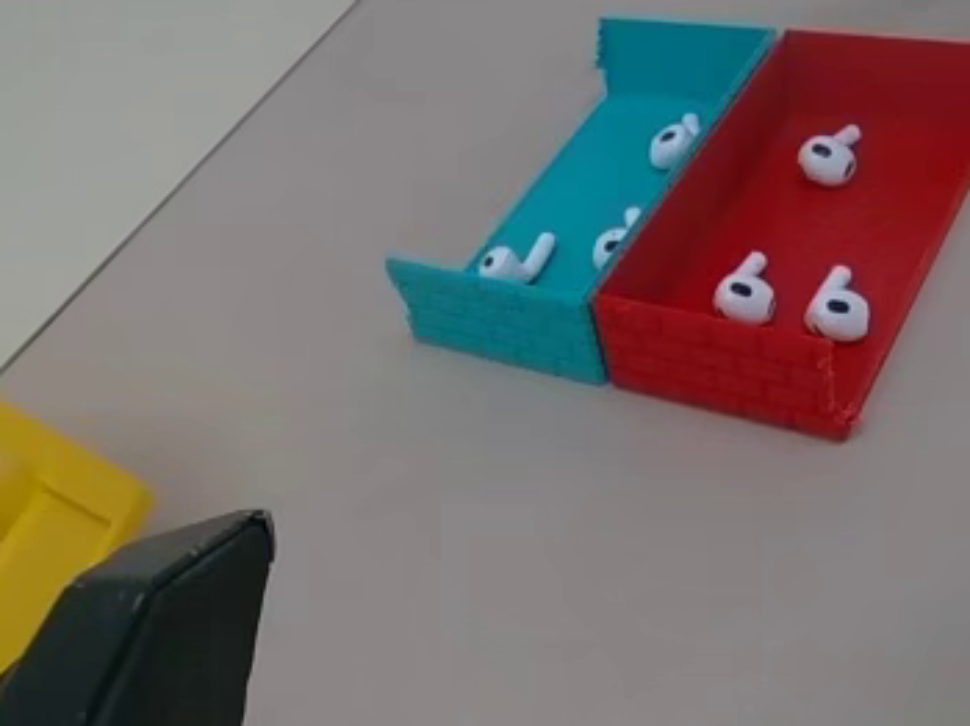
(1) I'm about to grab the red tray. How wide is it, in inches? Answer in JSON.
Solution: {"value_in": 3.1}
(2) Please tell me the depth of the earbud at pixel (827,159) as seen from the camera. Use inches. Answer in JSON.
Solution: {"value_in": 13.7}
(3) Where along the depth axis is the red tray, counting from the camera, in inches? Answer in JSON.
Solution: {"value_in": 14.2}
